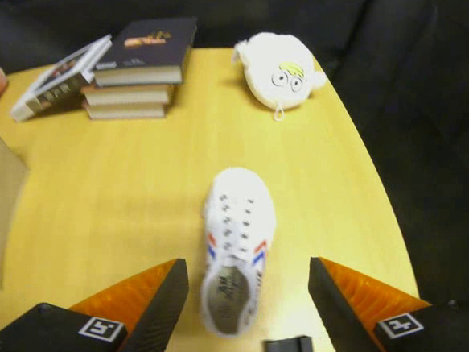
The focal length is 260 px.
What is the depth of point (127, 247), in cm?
31.3
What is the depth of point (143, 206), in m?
0.355
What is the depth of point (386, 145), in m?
0.871
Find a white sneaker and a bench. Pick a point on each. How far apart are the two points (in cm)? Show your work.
White sneaker: at (236, 240), depth ≈ 26.7 cm
Bench: at (115, 200), depth ≈ 35.8 cm
Gap in the image plane ≈ 19.0 cm
Depth gap = 35.8 - 26.7 = 9.1 cm
Distance = sqrt(gap in the image plane^2 + depth gap^2) = sqrt(19.0^2 + 9.1^2) = 21.1 cm
